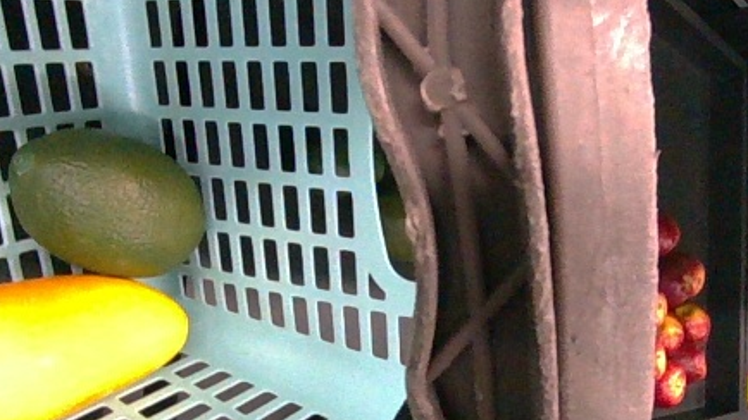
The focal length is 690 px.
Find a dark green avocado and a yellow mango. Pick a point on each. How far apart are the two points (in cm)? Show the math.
Dark green avocado: at (107, 203), depth ~ 27.1 cm
Yellow mango: at (26, 352), depth ~ 25.1 cm
Gap across the image ~ 6.0 cm
Depth gap = 27.1 - 25.1 = 2.0 cm
Straight-line distance = sqrt(gap across the image**2 + depth gap**2) = sqrt(6.0**2 + 2.0**2) = 6.3 cm
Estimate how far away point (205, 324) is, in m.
0.352
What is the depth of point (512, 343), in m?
0.071
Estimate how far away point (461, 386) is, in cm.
7.3
